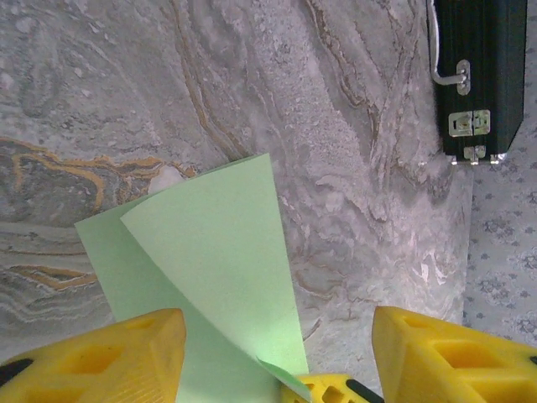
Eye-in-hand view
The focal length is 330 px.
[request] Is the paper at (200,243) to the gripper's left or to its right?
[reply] Left
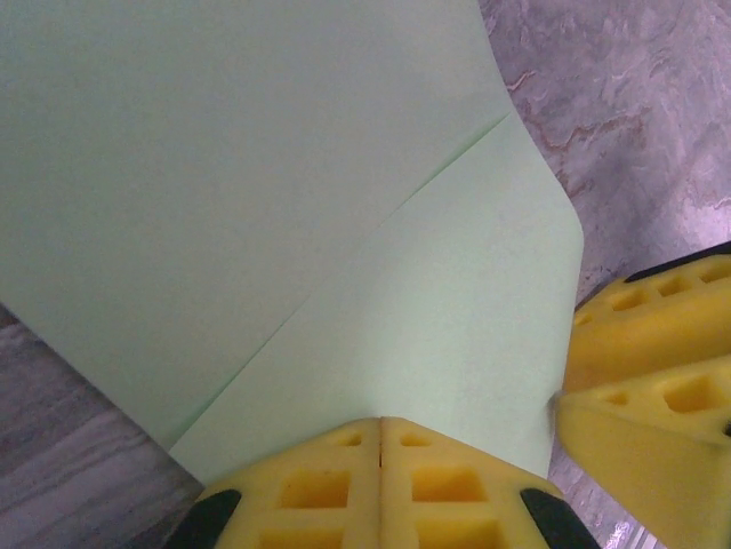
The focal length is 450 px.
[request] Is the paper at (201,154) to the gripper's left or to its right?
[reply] Left
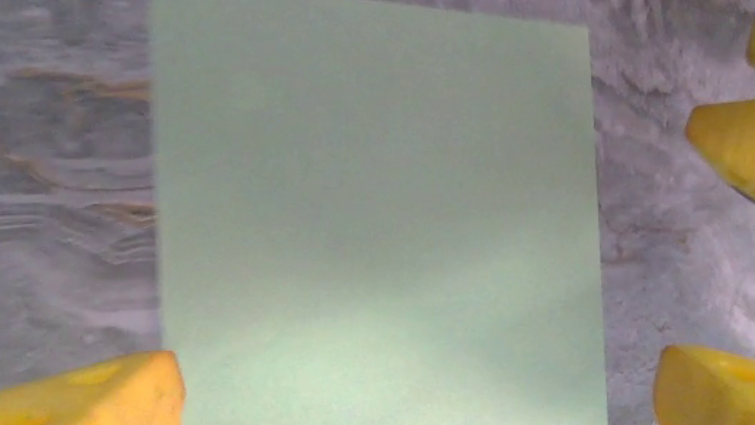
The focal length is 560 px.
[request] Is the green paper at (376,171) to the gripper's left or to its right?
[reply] Left
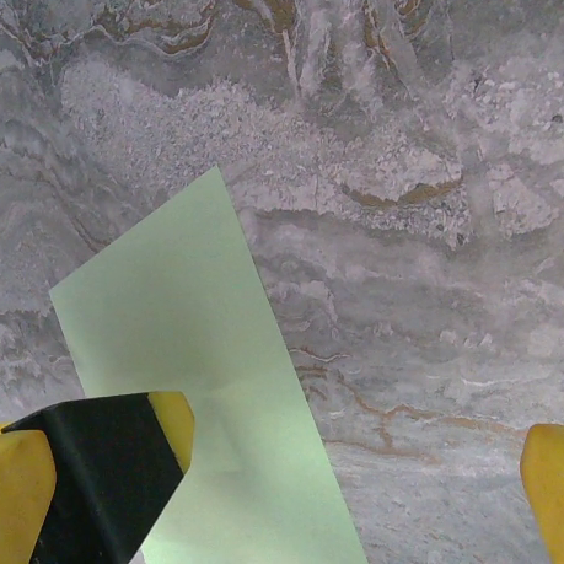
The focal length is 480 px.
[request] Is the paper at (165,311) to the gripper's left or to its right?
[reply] Left
